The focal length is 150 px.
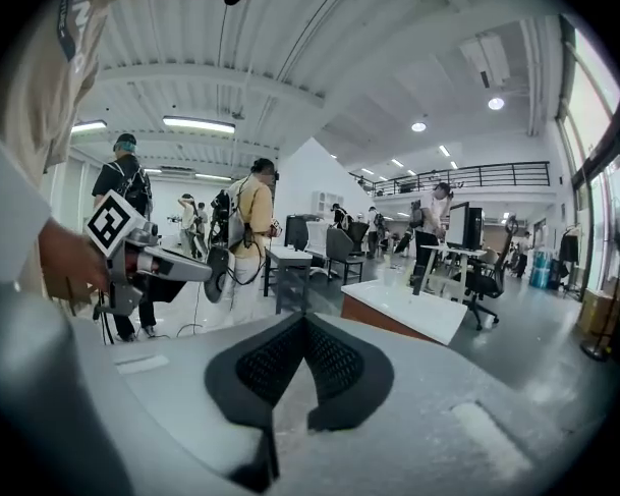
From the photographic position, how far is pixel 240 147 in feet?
8.862

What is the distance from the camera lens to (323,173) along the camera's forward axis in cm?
399.1

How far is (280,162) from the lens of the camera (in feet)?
9.783

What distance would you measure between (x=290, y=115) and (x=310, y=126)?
36.2 cm

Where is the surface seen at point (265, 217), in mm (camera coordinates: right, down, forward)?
(-330, -225, 1091)

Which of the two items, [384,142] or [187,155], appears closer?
[187,155]

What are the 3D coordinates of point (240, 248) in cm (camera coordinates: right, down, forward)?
(-52.3, 0.3, 110.1)

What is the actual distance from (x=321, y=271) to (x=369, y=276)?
98.0 cm

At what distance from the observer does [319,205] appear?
398.0 centimetres

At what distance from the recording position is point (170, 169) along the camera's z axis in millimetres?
3575

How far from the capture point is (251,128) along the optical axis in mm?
2218

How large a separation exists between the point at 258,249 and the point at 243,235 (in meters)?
0.152

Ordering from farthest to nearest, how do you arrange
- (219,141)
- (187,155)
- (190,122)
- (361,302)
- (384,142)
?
(384,142), (187,155), (219,141), (190,122), (361,302)

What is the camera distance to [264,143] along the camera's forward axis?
2.771 meters

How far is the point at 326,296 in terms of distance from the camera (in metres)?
1.774

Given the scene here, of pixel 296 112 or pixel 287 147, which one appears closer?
pixel 296 112

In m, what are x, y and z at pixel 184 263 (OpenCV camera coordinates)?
(-0.169, 0.023, 0.173)

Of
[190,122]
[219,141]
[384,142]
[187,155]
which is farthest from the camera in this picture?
[384,142]

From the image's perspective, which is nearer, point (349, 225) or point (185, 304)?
point (185, 304)

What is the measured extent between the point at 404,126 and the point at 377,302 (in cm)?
726.8

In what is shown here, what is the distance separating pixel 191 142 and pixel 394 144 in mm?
7443

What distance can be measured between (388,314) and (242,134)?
136.57 inches

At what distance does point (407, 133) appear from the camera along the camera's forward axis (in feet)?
15.860
